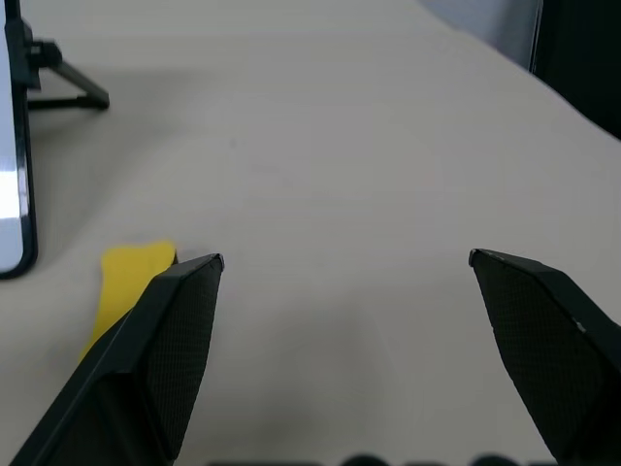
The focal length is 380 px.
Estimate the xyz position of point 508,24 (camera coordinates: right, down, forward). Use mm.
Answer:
(463, -476, 862)

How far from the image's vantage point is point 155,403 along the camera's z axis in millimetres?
62

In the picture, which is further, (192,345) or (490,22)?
(490,22)

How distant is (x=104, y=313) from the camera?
15.0 cm

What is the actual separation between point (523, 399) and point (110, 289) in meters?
0.150

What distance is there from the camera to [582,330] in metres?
0.063

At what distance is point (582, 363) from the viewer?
2.47 inches

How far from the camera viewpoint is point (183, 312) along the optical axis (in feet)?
0.243

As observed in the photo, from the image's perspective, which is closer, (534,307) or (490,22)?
(534,307)

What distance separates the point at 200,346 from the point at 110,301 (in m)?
0.089

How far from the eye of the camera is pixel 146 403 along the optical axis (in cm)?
6.0

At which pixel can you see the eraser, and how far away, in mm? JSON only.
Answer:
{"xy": [125, 286], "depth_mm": 158}

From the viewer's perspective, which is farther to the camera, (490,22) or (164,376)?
(490,22)

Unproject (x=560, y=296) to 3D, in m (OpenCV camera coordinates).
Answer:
(0.047, 0.012, 0.070)

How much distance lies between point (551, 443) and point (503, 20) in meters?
1.033

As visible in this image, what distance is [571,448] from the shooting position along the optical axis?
0.066m

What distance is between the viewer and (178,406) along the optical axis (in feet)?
0.232

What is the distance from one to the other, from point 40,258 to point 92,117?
126 mm
